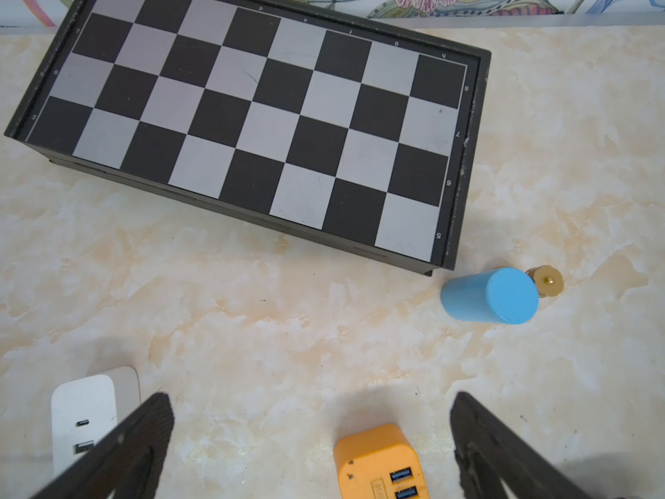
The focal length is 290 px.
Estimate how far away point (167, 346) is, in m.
0.210
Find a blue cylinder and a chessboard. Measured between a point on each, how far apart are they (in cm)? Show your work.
Blue cylinder: pixel (487, 297), depth ≈ 15.9 cm
Chessboard: pixel (251, 115), depth ≈ 20.4 cm
Offset in the image plane ≈ 17.9 cm
Depth offset = 20.4 - 15.9 = 4.5 cm
Distance = √(offset in the image plane² + depth offset²) = √(17.9² + 4.5²) = 18.5 cm
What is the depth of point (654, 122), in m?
0.244
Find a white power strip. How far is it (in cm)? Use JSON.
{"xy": [83, 414], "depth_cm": 17.8}
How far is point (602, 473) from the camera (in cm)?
19.4
